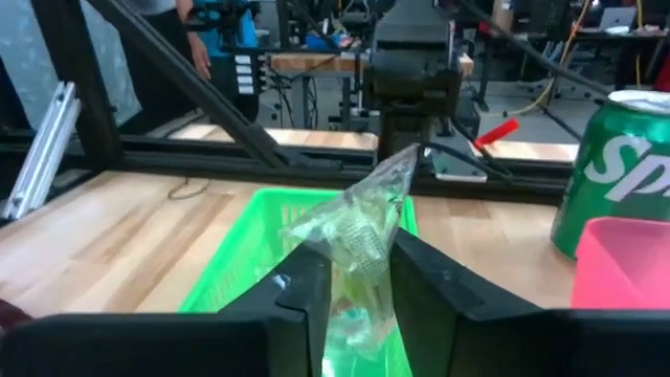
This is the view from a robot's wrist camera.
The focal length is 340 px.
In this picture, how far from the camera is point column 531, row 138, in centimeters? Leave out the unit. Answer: 286.1
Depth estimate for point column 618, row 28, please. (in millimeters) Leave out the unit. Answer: 3069
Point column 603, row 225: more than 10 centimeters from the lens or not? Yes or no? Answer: Yes.
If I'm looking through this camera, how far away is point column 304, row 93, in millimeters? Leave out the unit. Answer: 1484
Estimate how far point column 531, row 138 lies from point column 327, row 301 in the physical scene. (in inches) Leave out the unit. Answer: 128.8
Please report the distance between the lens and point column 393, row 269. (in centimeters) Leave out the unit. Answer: 9.4
